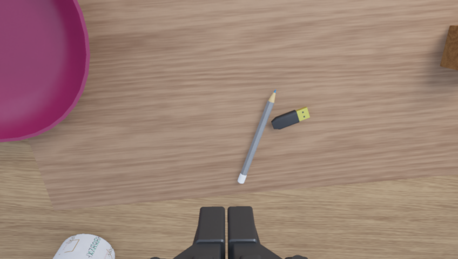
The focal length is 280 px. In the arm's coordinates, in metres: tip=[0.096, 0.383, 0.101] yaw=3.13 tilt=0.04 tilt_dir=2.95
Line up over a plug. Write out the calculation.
Plug: pixel (290, 118)
Where the gripper would land: (217, 100)
Error right in the picture ≈ 0.076 m
Error up in the picture ≈ -0.019 m
Picture right, in the arm's axes = (cos(yaw), sin(yaw)) = (cos(3.13), sin(3.13)) = (-1.000, 0.012)
Picture up, in the arm's axes = (-sin(yaw), cos(yaw)) = (-0.012, -1.000)
Move = error right × picture right + error up × picture up = 0.076 × (-1.000, 0.012) + (-0.019) × (-0.012, -1.000) = (-0.076, 0.020) m
Target = tip + move = (0.096, 0.383) + (-0.076, 0.020) = (0.020, 0.403) m
Length of the move = √((-0.076)² + 0.020²) = 0.079 m
Lined up already (within 0.02 m)? 0.079 ≥ 0.02, so no
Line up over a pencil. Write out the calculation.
Pencil: pixel (257, 138)
Where the gripper would land: (217, 100)
Error right in the picture ≈ 0.042 m
Error up in the picture ≈ -0.042 m
Picture right, in the arm's axes = (cos(yaw), sin(yaw)) = (cos(3.13), sin(3.13)) = (-1.000, 0.012)
Picture up, in the arm's axes = (-sin(yaw), cos(yaw)) = (-0.012, -1.000)
Move = error right × picture right + error up × picture up = 0.042 × (-1.000, 0.012) + (-0.042) × (-0.012, -1.000) = (-0.041, 0.043) m
Target = tip + move = (0.096, 0.383) + (-0.041, 0.043) = (0.055, 0.426) m
Length of the move = √((-0.041)² + 0.043²) = 0.059 m
Lined up already (within 0.02 m)? 0.059 ≥ 0.02, so no
